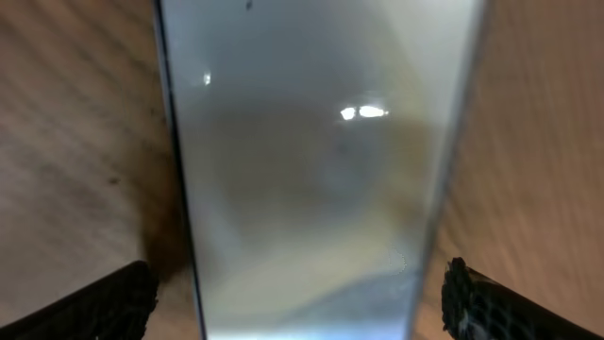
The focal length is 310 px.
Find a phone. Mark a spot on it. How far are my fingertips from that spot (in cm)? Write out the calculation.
Where the fingertips would meet: pixel (299, 279), depth: about 9.5 cm
Phone: pixel (315, 84), depth: about 8.7 cm
Forward = object depth - fingertip depth = 8.7 - 9.5 = -0.8 cm
Right of the fingertips: about 0.5 cm
Down from the fingertips: about -5.8 cm
Distance = sqrt(forward^2 + right^2 + down^2) = sqrt((-0.8)^2 + 0.5^2 + (-5.8)^2) = 5.9 cm
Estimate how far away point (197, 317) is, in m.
0.11
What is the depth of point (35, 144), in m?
0.08
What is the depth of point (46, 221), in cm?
9.1
